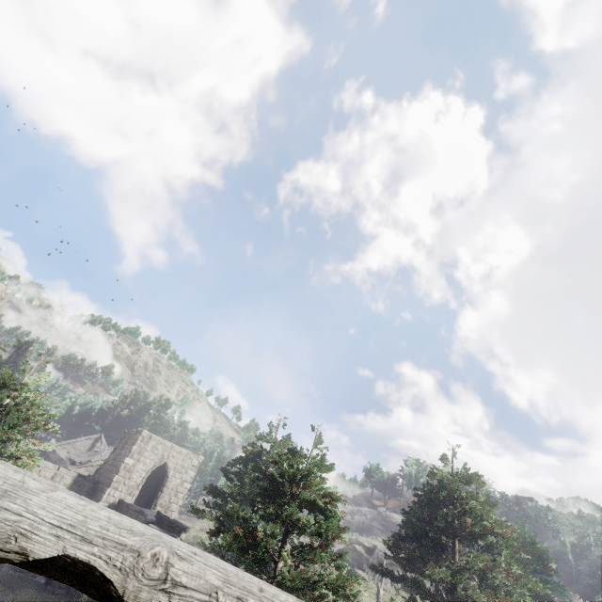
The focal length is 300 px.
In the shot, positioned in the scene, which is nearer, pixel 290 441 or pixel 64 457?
pixel 290 441

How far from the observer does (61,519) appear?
1931 millimetres

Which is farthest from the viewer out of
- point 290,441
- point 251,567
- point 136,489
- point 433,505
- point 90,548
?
point 136,489

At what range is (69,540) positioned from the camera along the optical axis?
1.91 m

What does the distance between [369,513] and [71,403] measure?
7227cm

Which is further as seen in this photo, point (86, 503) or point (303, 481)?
point (303, 481)

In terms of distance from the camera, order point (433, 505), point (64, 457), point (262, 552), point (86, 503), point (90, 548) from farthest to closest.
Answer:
point (64, 457) → point (433, 505) → point (262, 552) → point (86, 503) → point (90, 548)

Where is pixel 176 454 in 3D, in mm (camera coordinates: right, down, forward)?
(-10539, 13005, 25453)

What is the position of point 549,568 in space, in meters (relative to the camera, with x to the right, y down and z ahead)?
(18.92, 20.35, 22.89)

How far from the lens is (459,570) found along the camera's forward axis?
1504 cm

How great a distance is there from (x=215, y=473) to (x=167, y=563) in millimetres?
75616

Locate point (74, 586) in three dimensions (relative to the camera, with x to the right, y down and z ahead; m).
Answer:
(-1.52, 1.92, 2.03)

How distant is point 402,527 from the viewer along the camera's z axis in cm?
2178

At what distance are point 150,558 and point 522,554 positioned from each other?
26184 mm

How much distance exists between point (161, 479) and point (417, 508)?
24.1 meters

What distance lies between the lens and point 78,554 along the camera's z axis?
6.28ft

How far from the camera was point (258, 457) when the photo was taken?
63.3 feet

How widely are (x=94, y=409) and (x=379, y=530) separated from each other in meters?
65.9

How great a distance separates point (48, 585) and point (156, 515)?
650 cm

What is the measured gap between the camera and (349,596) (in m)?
8.74

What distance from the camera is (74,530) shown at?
1946 mm

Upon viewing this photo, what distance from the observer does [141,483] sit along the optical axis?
2311cm
